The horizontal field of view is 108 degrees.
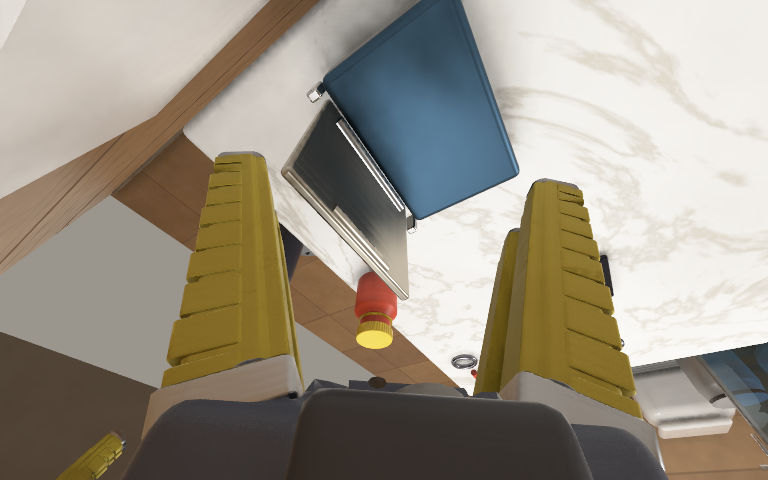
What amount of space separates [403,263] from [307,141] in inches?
4.62

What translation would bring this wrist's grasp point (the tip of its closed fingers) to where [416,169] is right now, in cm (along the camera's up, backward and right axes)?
(4.5, -11.2, 2.3)

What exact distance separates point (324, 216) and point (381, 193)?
98 mm

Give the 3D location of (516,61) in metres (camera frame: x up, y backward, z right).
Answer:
(0.154, -0.244, 0.114)

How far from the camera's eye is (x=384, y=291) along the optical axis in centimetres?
39.8

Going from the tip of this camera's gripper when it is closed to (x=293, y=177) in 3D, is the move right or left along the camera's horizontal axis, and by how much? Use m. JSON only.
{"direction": "left", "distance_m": 0.054}

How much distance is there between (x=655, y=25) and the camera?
22.5 cm

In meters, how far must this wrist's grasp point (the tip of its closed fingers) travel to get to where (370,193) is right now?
0.09

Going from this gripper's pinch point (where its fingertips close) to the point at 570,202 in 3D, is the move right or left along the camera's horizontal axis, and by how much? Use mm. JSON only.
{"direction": "right", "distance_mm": 70}

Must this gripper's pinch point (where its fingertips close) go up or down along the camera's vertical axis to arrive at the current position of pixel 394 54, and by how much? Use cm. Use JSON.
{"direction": "up", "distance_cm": 11.1}

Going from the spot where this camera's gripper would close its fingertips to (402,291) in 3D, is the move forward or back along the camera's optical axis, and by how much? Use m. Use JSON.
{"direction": "forward", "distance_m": 0.065}

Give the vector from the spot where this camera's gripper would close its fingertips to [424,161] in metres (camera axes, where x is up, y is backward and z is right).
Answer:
(0.051, -0.106, 0.030)

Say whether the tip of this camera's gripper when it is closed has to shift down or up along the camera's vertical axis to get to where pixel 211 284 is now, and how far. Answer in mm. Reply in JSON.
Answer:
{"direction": "down", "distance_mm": 30}

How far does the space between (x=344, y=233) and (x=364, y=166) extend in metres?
0.09

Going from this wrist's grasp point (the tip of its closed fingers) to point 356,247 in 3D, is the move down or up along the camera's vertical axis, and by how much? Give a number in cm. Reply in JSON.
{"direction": "down", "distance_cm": 2.4}

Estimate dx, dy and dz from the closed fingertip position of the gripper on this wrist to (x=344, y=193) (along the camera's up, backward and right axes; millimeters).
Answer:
(12, -43, -33)

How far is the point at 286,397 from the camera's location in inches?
2.08

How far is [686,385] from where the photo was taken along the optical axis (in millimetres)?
2054

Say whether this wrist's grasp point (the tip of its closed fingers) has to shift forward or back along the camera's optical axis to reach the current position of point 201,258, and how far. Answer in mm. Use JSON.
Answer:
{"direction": "back", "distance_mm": 68}

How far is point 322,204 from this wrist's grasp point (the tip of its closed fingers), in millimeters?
44
